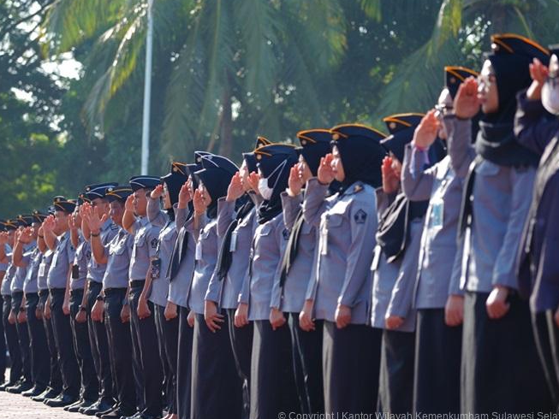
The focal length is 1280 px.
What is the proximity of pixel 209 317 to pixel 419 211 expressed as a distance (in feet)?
11.2

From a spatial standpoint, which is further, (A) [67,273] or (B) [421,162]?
(A) [67,273]

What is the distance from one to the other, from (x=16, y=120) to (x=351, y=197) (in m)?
33.4

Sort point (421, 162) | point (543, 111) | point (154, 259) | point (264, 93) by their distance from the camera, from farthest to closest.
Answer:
point (264, 93)
point (154, 259)
point (421, 162)
point (543, 111)

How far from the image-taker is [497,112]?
6396 millimetres

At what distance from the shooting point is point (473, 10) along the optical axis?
26048 mm

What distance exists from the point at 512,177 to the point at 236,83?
2338 cm

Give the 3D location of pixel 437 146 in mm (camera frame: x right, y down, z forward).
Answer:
(967, -386, 7860)

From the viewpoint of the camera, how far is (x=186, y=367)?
11244mm

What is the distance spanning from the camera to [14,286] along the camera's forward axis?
672 inches

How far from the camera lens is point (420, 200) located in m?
7.33

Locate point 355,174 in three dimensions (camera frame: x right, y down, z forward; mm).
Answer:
(500, -228, 8403)

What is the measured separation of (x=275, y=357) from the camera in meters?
9.20

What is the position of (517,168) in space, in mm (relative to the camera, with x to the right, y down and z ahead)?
(1169, -200, 6291)

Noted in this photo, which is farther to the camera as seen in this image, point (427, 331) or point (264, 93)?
point (264, 93)

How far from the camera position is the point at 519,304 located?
245 inches

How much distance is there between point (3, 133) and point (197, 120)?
45.0 ft

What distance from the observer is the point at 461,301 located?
661 centimetres

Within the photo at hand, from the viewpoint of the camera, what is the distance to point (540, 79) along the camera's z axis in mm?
5932

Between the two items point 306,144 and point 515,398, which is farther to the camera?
point 306,144

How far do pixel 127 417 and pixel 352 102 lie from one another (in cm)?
2028

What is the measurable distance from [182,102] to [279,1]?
12.1ft

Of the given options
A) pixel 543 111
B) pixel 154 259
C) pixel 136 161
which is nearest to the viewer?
pixel 543 111
